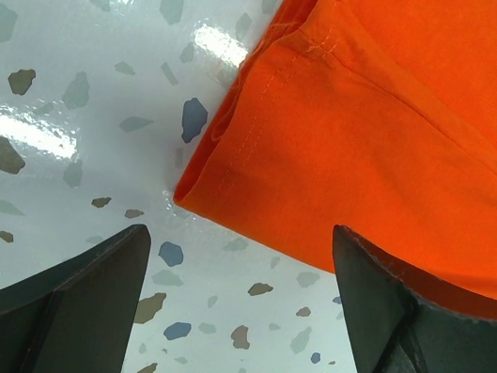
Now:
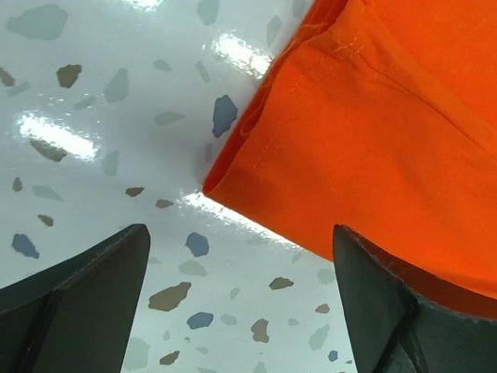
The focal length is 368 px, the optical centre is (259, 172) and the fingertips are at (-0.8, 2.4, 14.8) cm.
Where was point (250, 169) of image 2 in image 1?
[223, 175]
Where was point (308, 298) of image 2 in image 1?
[288, 302]
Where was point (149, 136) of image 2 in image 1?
[115, 143]
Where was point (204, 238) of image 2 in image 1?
[178, 247]
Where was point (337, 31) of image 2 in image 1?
[309, 30]
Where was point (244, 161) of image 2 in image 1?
[216, 166]
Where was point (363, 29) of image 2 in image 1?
[335, 27]
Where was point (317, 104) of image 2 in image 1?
[290, 106]
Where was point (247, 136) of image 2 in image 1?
[218, 140]
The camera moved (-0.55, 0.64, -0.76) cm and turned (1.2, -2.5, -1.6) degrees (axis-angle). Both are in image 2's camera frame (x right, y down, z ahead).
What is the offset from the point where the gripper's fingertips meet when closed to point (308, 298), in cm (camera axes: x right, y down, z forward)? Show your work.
In image 1: (288, 302)
Lens distortion: small
Without the rotation = (288, 302) rotated by (-1.2, 2.5, 1.6) degrees = (301, 312)
Disparity in y = 312 - 298 = 14 px
Pixels from centre = 312 - 172 = 140 px
Depth = (focal length * move down - pixels from centre * move ahead) / disparity = (368 * 0.64 - 140 * (-0.76)) / 14 = (235.52 - (-106.4)) / 14 = 341.92 / 14 = 24.4 cm
Right of the camera = (x - centre x) * depth / focal length = (308 - 259) * 24.4 / 368 = 3.2 cm
Down from the camera = (y - centre y) * depth / focal length = (298 - 172) * 24.4 / 368 = 8.4 cm
Offset = (right, down, depth) - fingertips = (3.2, 8.4, 24.4) - (-0.8, 2.4, 14.8) = (4.0, 6.0, 9.6) cm
Between the fingers? no
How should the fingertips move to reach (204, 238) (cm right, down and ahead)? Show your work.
In image 1: (178, 247)
Lens distortion: small
Without the rotation = (178, 247) rotated by (-1.2, 2.5, 1.6) degrees = (192, 252)
Disparity in y = 252 - 238 = 14 px
Pixels from centre = 252 - 172 = 80 px
Depth = (focal length * move down - pixels from centre * move ahead) / disparity = (368 * 0.64 - 80 * (-0.76)) / 14 = (235.52 - (-60.8)) / 14 = 296.32 / 14 = 21.2 cm
Right of the camera = (x - centre x) * depth / focal length = (204 - 259) * 21.2 / 368 = -3.2 cm
Down from the camera = (y - centre y) * depth / focal length = (238 - 172) * 21.2 / 368 = 3.8 cm
Offset = (right, down, depth) - fingertips = (-3.2, 3.8, 21.2) - (-0.8, 2.4, 14.8) = (-2.4, 1.4, 6.4) cm
Between the fingers? no
